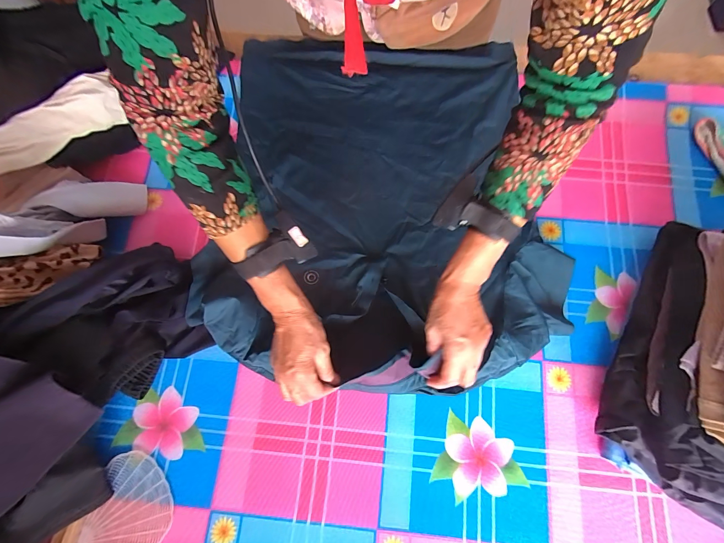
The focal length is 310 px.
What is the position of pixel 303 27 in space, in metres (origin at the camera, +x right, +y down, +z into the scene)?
(-0.121, -0.508, 0.655)

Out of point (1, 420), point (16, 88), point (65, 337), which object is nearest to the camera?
point (1, 420)

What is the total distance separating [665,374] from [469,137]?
0.459 metres

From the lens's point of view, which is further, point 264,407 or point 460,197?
point 264,407

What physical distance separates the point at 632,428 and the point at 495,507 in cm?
21.2

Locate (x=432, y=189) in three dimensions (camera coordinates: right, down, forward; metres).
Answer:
(0.127, -0.148, 0.570)

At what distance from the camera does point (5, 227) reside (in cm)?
40.1

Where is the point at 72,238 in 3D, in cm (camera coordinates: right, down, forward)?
(-43.8, -5.0, 47.5)

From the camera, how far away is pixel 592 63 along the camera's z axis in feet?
0.879

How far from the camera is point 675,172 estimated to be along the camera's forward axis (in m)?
0.571

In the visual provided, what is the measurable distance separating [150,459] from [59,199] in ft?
1.384

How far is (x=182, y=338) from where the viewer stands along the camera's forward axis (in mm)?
496

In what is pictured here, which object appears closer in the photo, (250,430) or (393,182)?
(250,430)

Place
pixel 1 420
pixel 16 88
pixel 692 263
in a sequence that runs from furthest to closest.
pixel 16 88 > pixel 692 263 > pixel 1 420

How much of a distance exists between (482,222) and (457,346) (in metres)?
0.147

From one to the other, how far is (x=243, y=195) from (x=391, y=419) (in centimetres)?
37.9

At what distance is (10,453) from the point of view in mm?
341

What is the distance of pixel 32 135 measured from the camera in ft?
1.621

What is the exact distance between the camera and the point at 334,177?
577 millimetres

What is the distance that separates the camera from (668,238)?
0.508 metres

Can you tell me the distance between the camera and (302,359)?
0.382m

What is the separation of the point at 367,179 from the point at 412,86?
21.4 cm

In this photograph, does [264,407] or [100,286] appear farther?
[264,407]
